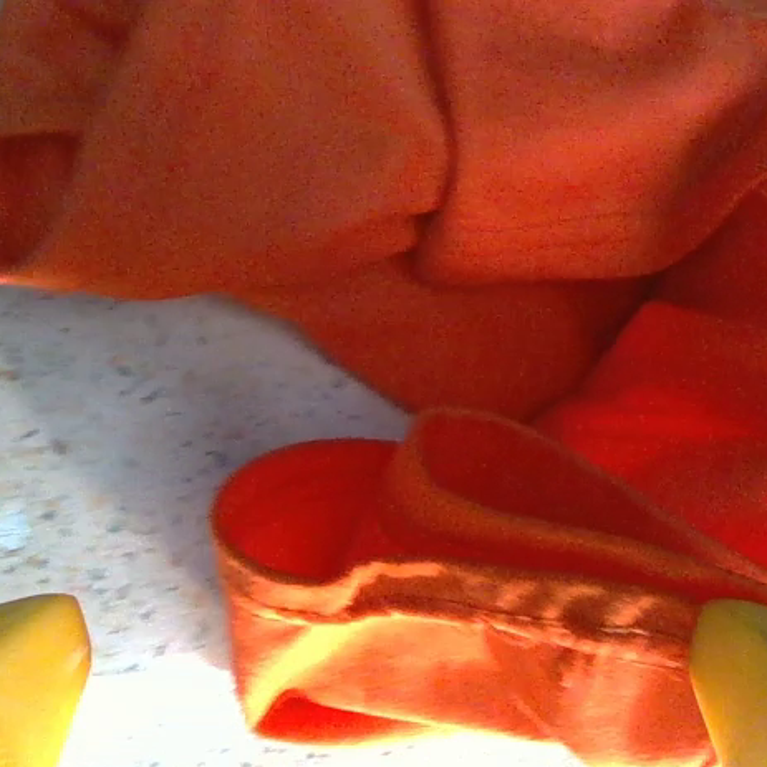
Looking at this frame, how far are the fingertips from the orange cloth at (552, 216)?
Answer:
Approx. 116 mm.
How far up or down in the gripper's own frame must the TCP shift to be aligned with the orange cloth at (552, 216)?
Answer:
Up by 39 mm.
